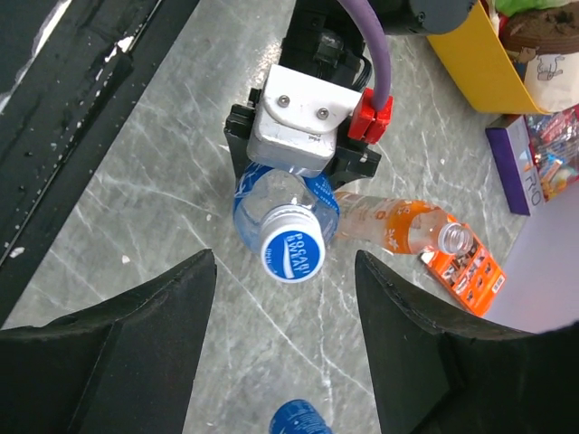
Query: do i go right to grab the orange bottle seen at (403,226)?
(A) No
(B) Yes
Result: (B) Yes
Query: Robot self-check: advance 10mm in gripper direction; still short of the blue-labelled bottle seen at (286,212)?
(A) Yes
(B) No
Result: (A) Yes
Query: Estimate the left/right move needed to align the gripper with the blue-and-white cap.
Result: Right 3mm
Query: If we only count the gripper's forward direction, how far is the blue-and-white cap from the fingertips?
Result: 12mm
